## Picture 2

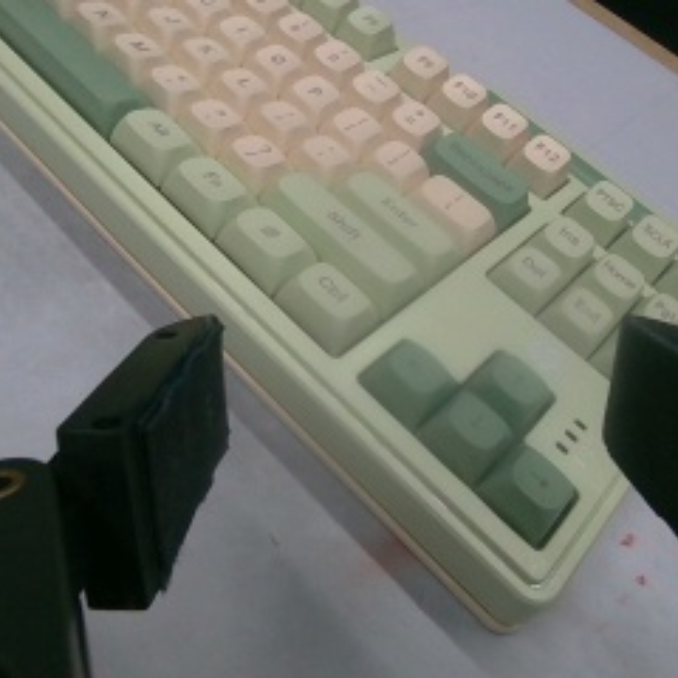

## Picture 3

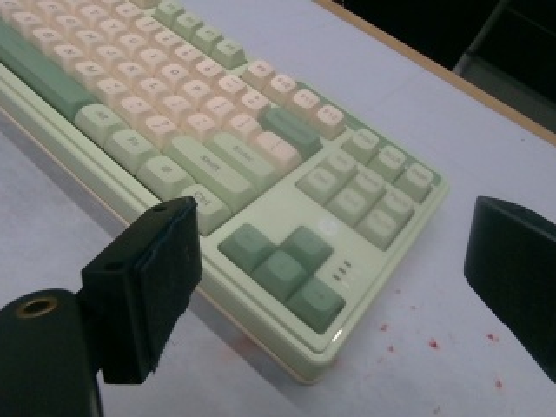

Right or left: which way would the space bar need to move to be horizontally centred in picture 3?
Right

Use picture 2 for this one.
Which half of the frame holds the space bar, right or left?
Left

